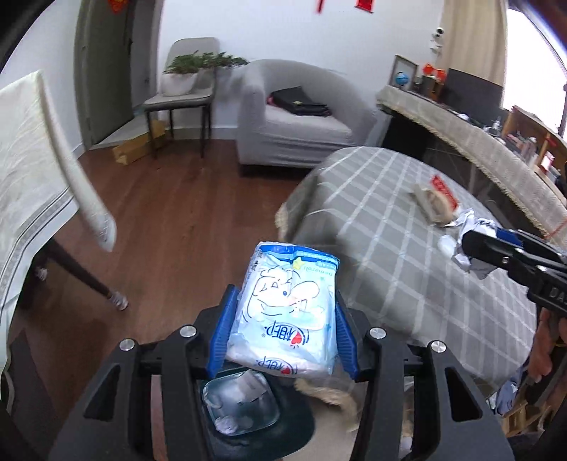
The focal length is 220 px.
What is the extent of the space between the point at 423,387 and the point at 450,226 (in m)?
0.294

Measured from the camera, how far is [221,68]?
1139 mm

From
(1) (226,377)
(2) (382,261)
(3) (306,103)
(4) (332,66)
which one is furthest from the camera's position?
(4) (332,66)

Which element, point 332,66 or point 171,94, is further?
point 332,66

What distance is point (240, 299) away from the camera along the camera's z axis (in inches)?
4.21

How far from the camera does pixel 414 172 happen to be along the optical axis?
0.367m

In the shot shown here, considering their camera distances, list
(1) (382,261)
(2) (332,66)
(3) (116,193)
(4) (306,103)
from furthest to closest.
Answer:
1. (2) (332,66)
2. (4) (306,103)
3. (3) (116,193)
4. (1) (382,261)

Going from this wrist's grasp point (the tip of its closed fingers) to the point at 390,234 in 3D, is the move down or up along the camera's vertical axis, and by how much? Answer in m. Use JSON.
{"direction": "up", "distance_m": 0.035}

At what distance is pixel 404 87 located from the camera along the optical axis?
1.256 m

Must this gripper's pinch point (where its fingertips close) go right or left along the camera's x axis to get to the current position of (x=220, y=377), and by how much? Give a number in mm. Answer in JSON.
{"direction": "left", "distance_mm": 167}

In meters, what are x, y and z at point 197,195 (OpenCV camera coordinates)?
(-0.422, -0.197, 1.027)

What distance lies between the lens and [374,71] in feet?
4.042

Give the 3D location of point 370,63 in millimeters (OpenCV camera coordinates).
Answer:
(681, -1316, 1185)

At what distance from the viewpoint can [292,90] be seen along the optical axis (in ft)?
3.888

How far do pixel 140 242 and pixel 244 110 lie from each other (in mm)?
742

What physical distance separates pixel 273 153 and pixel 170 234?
633 millimetres

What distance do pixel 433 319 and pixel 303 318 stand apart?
135 mm

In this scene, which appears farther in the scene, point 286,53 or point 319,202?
point 286,53

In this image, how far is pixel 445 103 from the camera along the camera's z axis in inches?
46.11

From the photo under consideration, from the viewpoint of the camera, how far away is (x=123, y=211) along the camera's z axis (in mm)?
868

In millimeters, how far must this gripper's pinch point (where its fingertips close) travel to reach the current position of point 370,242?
112

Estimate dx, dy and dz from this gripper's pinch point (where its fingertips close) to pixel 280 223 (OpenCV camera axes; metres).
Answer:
(-0.001, -0.058, 0.345)

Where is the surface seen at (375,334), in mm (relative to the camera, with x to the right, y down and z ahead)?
(37, 39, 73)

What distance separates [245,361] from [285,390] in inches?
20.57

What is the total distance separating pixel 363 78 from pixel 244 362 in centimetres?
186.3

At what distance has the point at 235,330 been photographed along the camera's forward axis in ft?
0.303

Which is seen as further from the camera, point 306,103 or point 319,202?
point 306,103
